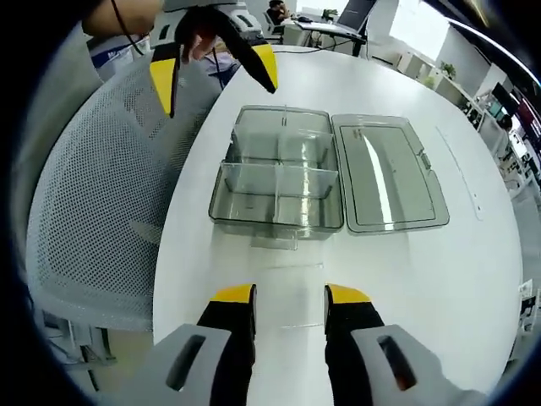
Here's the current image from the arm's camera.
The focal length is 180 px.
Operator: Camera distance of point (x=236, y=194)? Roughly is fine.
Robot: Maybe 20 cm.
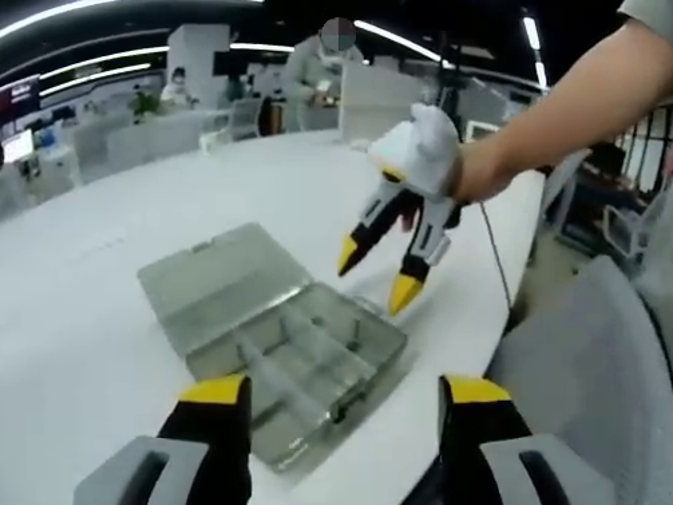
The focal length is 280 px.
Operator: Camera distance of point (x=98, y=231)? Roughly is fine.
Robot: Maybe 46 cm.
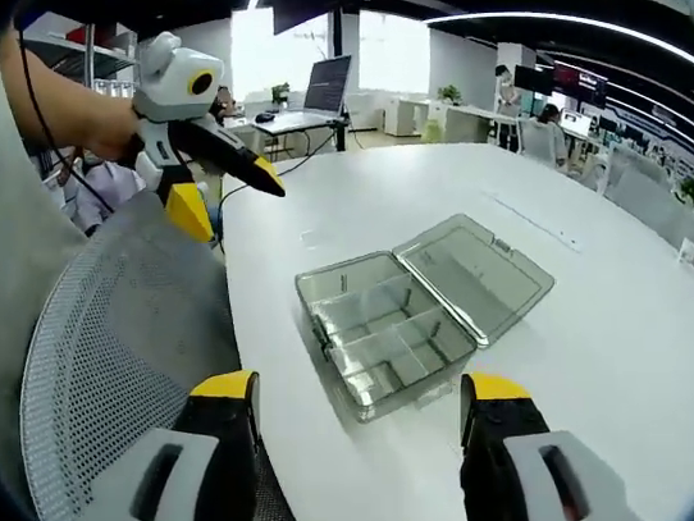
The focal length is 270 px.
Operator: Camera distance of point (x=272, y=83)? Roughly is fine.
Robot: Maybe 335 cm.
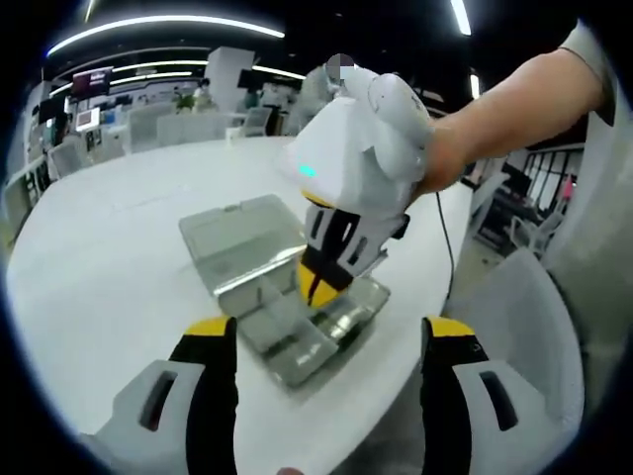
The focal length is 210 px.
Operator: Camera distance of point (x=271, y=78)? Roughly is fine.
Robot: Maybe 335 cm.
